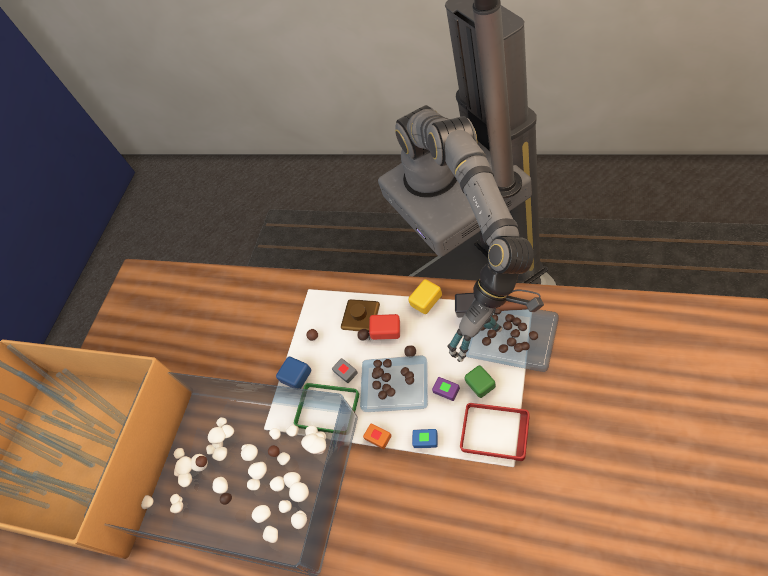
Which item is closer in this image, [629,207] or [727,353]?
[727,353]

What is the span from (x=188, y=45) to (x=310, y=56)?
0.534 metres

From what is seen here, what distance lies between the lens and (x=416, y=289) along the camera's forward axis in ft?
5.145

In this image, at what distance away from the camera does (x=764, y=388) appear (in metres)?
1.299

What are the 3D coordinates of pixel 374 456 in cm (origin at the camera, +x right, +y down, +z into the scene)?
(-2.2, 38.3, 141.2)

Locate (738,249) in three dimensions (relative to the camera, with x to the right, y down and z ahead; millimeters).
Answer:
(1283, -139, 2249)

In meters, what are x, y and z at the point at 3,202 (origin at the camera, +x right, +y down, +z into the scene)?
(-1.555, -0.350, 2.541)

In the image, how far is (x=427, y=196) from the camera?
1.619 m

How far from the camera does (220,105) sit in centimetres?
287.3

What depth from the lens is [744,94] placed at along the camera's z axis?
7.325 ft

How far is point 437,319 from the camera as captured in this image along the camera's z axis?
5.099 feet

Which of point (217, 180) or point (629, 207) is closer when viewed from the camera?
point (629, 207)

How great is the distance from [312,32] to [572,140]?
3.750 feet

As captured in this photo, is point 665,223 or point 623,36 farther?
point 665,223

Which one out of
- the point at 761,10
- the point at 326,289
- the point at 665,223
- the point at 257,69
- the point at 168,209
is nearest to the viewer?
the point at 326,289

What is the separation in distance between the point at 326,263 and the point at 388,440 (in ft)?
4.401

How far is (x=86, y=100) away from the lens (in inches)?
120.01

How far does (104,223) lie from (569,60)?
2275mm

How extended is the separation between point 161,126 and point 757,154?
267.5 centimetres

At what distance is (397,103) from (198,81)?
2.972 ft

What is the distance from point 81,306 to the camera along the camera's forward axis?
285.5cm

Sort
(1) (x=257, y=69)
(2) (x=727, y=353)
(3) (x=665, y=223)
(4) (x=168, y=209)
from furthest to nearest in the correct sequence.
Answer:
1. (4) (x=168, y=209)
2. (1) (x=257, y=69)
3. (3) (x=665, y=223)
4. (2) (x=727, y=353)

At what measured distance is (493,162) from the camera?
149.5cm
